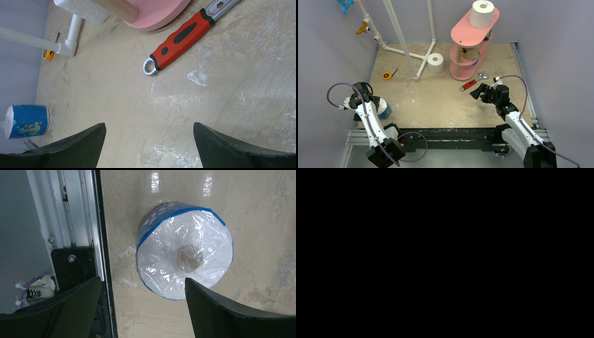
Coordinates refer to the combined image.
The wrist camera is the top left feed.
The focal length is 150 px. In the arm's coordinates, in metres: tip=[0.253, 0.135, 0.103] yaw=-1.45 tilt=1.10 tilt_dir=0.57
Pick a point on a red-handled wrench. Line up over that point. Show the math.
Red-handled wrench: at (181, 38)
Spot straight below the gripper: (190, 120)
Error right in the picture ≈ 0.002 m
Error up in the picture ≈ 0.118 m
Picture right, in the arm's axes = (cos(yaw), sin(yaw)) = (cos(-1.45), sin(-1.45)) = (0.121, -0.993)
Picture up, in the arm's axes = (-sin(yaw), cos(yaw)) = (0.993, 0.121)
Move = error right × picture right + error up × picture up = 0.002 × (0.121, -0.993) + 0.118 × (0.993, 0.121) = (0.117, 0.012) m
New position = tip + move = (0.253, 0.135) + (0.117, 0.012) = (0.370, 0.147) m
Distance to move = √(0.117² + 0.012²) = 0.118 m
Lined up already (within 0.02 m)? 0.118 ≥ 0.02, so no
